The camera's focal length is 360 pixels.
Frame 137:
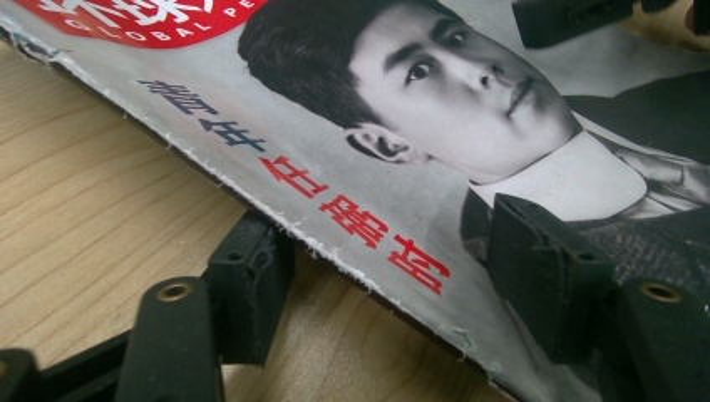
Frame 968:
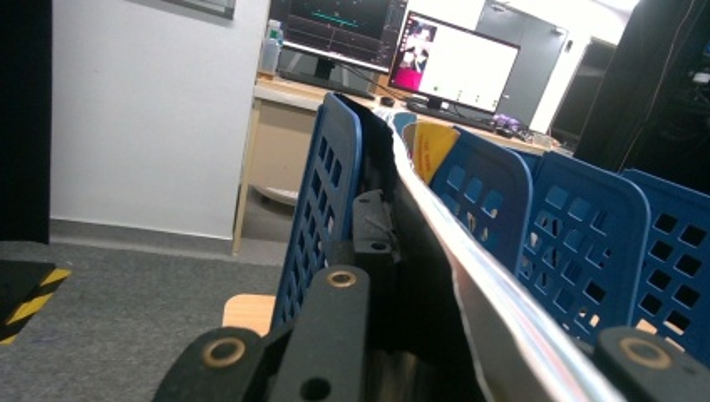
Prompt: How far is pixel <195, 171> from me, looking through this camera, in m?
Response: Approximately 1.404 metres.

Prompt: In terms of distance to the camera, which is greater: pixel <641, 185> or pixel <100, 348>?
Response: Pixel <100, 348>.

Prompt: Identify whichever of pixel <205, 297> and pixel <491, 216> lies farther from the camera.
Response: Pixel <205, 297>.

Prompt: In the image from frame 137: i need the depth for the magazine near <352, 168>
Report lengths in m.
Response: Approximately 0.111 metres.

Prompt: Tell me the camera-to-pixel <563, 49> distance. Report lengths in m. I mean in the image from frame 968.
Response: Approximately 2.531 metres.

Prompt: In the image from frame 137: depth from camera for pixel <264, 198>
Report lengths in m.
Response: Approximately 0.083 metres.

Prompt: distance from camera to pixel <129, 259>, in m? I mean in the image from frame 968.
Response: Approximately 1.378 metres.

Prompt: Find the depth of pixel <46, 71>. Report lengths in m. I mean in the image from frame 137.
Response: Approximately 0.133 metres.

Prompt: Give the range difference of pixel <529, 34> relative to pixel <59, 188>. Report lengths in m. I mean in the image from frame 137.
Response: Approximately 0.041 metres.

